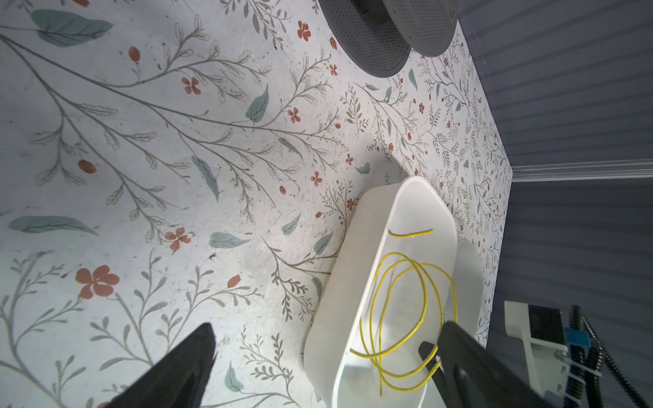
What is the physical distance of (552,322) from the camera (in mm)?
220

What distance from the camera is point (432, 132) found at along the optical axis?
0.402 meters

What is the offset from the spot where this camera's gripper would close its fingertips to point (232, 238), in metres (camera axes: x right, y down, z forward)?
(-0.077, -0.024, 0.094)

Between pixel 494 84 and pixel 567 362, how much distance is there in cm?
61.4

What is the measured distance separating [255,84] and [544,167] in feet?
3.222

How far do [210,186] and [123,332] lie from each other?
0.102 metres

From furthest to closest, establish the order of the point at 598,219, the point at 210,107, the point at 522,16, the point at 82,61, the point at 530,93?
the point at 598,219 → the point at 530,93 → the point at 522,16 → the point at 210,107 → the point at 82,61

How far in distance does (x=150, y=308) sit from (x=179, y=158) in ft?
0.320

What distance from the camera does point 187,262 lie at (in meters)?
0.168

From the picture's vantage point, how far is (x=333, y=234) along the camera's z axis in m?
0.261

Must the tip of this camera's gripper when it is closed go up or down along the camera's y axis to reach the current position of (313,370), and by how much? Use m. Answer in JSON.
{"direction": "down", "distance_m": 0.088}

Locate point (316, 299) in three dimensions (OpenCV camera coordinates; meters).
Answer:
(-0.011, 0.096, 0.249)

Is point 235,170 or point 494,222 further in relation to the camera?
point 494,222

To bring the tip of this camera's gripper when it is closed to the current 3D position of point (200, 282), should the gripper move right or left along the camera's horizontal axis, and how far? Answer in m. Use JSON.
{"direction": "left", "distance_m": 0.095}

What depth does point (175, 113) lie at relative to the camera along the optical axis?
0.160 metres

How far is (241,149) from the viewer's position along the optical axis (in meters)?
0.191

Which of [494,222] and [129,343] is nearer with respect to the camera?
[129,343]

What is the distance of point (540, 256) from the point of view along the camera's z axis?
0.706m

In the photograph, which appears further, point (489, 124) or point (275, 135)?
point (489, 124)

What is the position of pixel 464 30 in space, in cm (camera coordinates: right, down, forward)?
(30.9, -36.5, 51.4)

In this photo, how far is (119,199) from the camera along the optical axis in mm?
143

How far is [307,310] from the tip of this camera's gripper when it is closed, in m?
0.158

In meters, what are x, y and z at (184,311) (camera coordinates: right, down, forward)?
(-0.105, 0.074, 0.168)

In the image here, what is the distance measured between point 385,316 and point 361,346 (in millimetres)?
48

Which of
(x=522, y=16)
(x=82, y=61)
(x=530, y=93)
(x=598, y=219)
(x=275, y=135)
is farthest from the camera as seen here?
(x=598, y=219)

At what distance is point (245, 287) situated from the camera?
0.197m

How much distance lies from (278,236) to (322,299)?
0.079 metres
